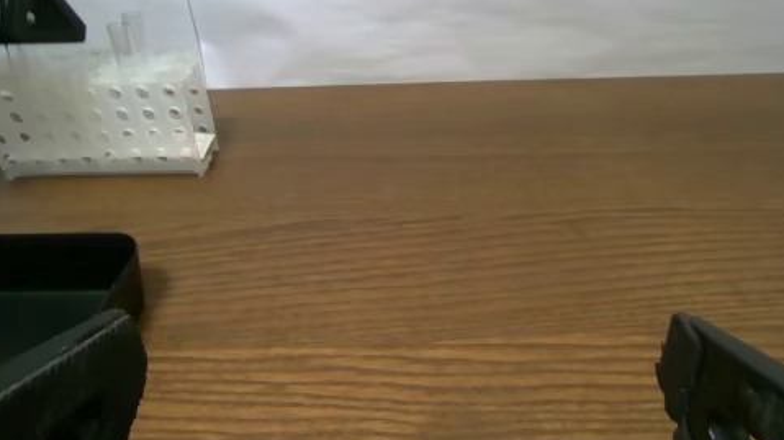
**To center the gripper on the rack near <90, 112>, go left or right?**
Left

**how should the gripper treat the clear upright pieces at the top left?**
Gently, with a light grip

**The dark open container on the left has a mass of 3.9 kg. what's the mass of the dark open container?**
3.9 kg

**How far ahead, along the approach direction, is the rack near <90, 112> from the gripper fingers? Roughly is fine. Write numbers in words.**
Twelve inches

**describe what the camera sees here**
A mostly bare brown wood-grain tabletop with a white perforated holder and a dark open container on the left, a white backdrop behind, and dark gripper fingers at the lower corners.

